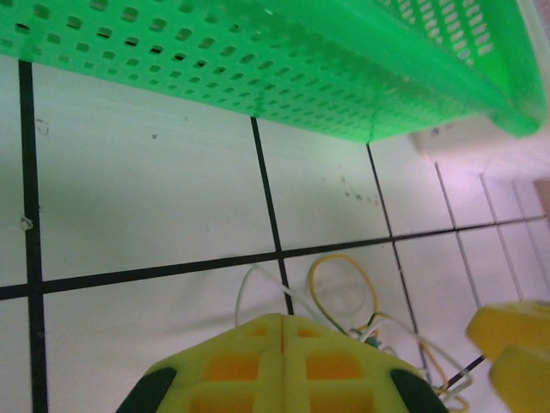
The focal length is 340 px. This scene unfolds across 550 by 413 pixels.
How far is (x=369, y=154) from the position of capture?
0.242m

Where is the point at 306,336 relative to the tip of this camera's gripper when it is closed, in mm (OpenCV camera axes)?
(6, -5, -16)

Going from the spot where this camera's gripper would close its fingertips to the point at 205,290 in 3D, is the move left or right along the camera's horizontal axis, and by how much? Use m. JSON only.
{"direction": "left", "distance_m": 0.029}

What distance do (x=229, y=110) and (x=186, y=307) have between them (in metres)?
0.098

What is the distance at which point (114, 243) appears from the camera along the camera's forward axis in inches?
4.84

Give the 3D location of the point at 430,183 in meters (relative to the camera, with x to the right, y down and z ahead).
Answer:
(0.133, -0.021, 0.287)

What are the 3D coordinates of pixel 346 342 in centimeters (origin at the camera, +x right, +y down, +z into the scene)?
(1.6, 2.9, 7.4)

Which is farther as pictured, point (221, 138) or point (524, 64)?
point (524, 64)

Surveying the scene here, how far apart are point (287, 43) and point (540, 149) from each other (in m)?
0.199

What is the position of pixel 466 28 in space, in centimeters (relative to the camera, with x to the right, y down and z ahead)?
(12.3, -11.5, 21.5)

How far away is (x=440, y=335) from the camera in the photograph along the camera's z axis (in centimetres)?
23.4

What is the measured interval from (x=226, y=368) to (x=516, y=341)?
0.403 ft

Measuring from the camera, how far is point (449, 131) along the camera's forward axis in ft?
0.865

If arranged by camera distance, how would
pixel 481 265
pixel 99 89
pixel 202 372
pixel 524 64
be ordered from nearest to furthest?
pixel 202 372, pixel 99 89, pixel 524 64, pixel 481 265

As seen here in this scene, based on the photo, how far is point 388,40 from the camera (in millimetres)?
85

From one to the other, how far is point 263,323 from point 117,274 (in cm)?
6.4

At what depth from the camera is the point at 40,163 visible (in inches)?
4.54

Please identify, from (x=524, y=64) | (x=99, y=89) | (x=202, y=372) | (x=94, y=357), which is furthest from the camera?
(x=524, y=64)

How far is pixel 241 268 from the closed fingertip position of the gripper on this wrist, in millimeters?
61

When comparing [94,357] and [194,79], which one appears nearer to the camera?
[94,357]

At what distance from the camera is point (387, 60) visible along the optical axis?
9.1 cm

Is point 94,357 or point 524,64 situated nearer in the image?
point 94,357

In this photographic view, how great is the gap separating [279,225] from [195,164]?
5.2cm

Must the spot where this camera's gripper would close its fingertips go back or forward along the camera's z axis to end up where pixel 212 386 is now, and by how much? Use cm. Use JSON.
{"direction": "back", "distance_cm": 3.5}

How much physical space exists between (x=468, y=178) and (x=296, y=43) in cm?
29.9

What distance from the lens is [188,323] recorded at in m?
0.131

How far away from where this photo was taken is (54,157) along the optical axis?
0.118 m
